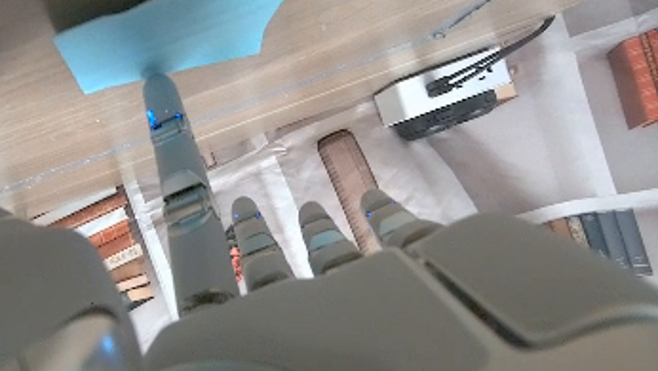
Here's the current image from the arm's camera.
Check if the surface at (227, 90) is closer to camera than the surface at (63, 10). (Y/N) N
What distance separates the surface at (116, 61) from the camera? 5.2 inches
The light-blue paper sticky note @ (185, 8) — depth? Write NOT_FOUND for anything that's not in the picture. 4.6 inches
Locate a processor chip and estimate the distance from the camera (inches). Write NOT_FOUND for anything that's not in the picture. NOT_FOUND
